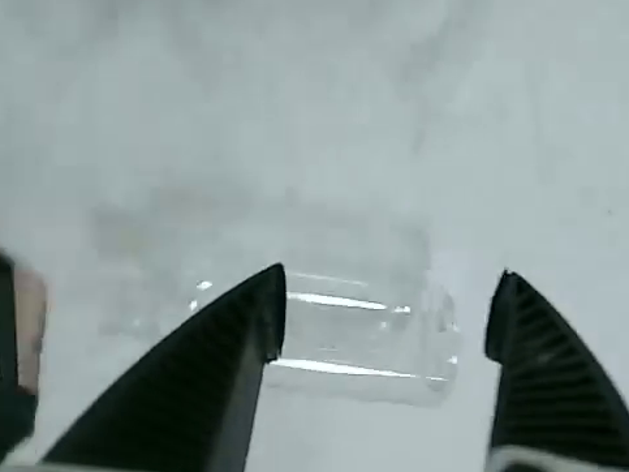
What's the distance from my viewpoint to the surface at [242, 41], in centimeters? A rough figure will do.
Depth: 18 cm.
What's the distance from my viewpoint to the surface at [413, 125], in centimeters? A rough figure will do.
Depth: 19 cm.
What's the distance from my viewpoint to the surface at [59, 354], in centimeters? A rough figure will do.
Depth: 22 cm.
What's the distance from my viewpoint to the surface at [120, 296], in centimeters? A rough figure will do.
Depth: 21 cm.
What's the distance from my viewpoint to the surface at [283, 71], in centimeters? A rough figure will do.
Depth: 18 cm.
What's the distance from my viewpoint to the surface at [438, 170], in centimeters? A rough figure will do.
Depth: 20 cm.
